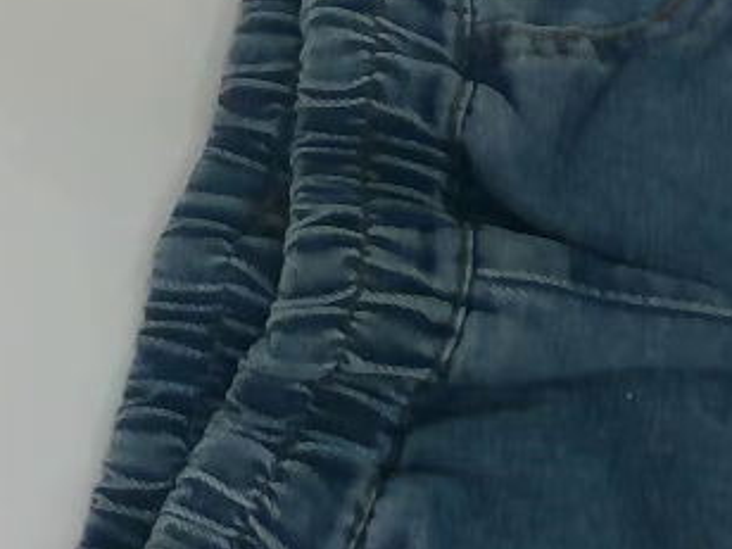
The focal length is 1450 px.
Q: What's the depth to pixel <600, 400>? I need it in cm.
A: 33.4
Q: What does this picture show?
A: It shows part of a blue denim garment with a gathered elastic edge and stitched seams, lying against a plain light grey background.
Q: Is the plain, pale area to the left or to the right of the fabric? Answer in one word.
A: Left
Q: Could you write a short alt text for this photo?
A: Close-up of a blue denim garment with a gathered elastic waistband on a pale surface.
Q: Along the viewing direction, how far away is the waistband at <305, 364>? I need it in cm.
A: 32.5
